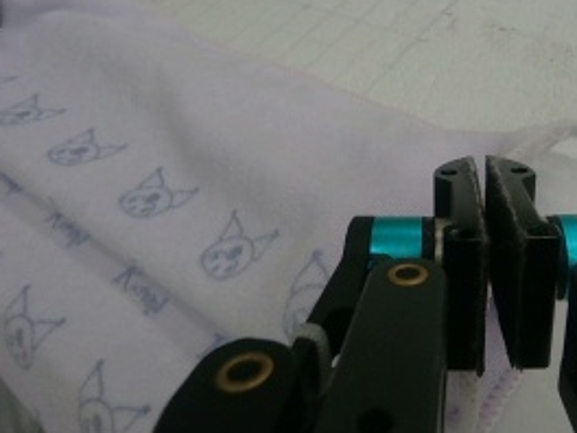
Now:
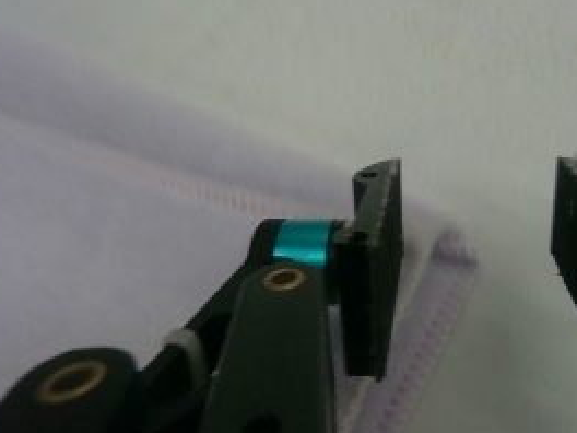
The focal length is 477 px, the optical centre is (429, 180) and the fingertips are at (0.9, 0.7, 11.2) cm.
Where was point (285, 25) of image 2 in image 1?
[418, 89]
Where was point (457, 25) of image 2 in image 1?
[562, 91]
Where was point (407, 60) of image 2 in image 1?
[517, 119]
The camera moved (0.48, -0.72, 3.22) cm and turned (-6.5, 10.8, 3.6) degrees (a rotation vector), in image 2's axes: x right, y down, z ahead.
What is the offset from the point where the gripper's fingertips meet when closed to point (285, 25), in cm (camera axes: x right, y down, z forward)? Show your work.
Match in image 1: (418, 89)
Lens distortion: small
Corrected for the turn = (418, 89) rotated by (6.5, -10.8, -3.6) degrees = (317, 32)
Shift in x = 317 - 285 = 32 px
Pixels from centre = 317 - 429 = -112 px
Depth = (focal length · move right - pixels from centre · move ahead) / shift = (477 · 0.48 - (-112) · 3.22) / 32 = (228.96 - (-360.64)) / 32 = 589.6 / 32 = 18.4 cm
Right of the camera = (x - centre x) · depth / focal length = (285 - 429) · 18.4 / 477 = -5.6 cm
Down from the camera = (y - centre y) · depth / focal length = (25 - 180) · 18.4 / 477 = -6.0 cm
Offset = (right, down, depth) - fingertips = (-5.6, -6.0, 18.4) - (0.9, 0.7, 11.2) = (-6.5, -6.7, 7.2) cm
Between the fingers? no
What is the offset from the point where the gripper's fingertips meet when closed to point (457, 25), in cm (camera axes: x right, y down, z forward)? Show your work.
Match in image 1: (562, 91)
Lens distortion: small
Corrected for the turn = (562, 91) rotated by (6.5, -10.8, -3.6) degrees = (464, 32)
Shift in x = 464 - 457 = 7 px, too small to triangulate
Depth ≈ 17.4 cm
Right of the camera = (x - centre x) · depth / focal length = (457 - 429) · 17.4 / 477 = 1.0 cm
Down from the camera = (y - centre y) · depth / focal length = (25 - 180) · 17.4 / 477 = -5.7 cm
Offset = (right, down, depth) - fingertips = (1.0, -5.7, 17.4) - (0.9, 0.7, 11.2) = (0.1, -6.4, 6.2) cm
Between the fingers? no
